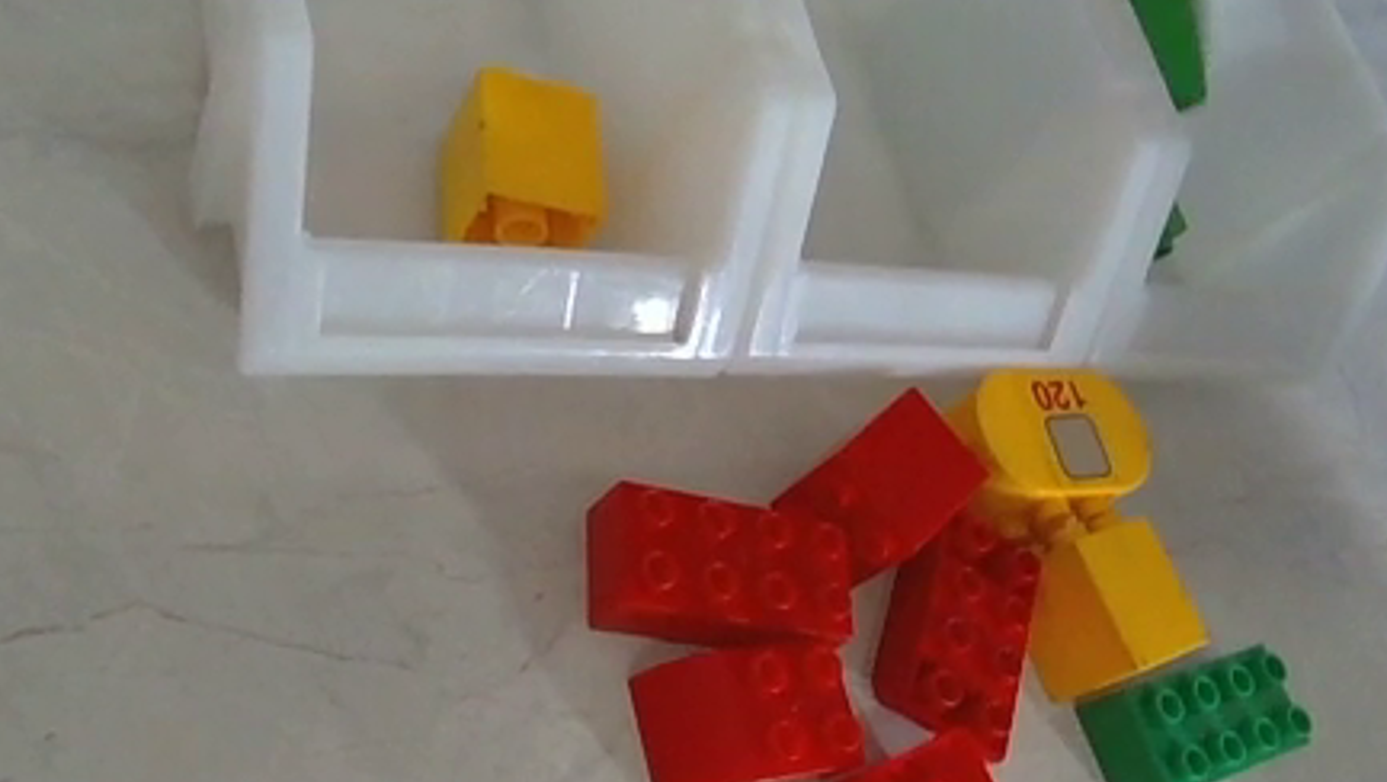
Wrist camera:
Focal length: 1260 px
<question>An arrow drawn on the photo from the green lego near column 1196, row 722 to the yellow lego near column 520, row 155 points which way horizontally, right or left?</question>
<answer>left</answer>
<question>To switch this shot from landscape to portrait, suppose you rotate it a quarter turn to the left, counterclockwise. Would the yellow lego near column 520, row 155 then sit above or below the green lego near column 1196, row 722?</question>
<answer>below</answer>
